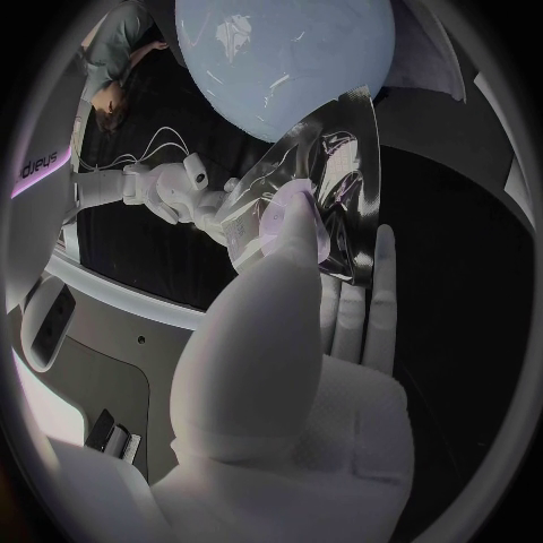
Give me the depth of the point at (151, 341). 114.3 cm.
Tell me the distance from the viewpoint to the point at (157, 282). 135.2 cm.
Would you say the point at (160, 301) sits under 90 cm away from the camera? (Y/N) N.
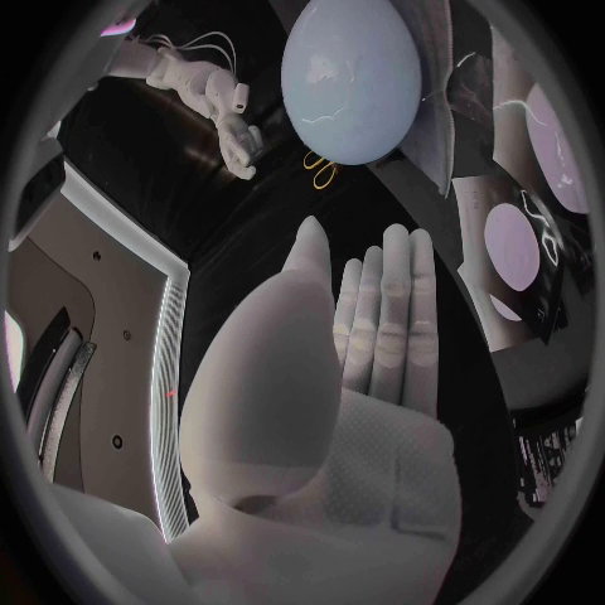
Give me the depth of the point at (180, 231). 133.8 cm.
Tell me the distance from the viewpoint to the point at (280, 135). 99.4 cm.
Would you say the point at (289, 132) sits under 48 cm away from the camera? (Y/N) N.
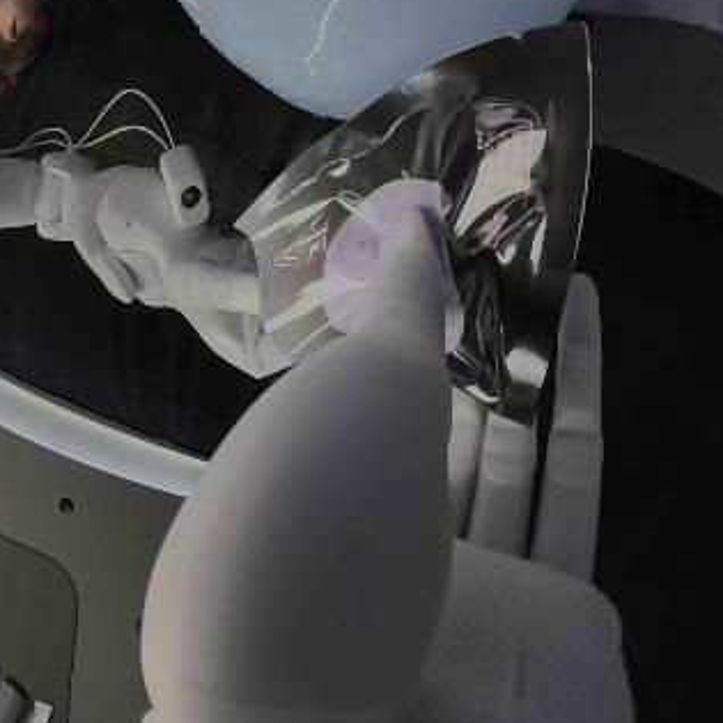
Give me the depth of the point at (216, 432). 158.7 cm.
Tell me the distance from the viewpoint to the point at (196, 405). 147.4 cm.
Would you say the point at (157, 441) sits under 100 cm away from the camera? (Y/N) N.
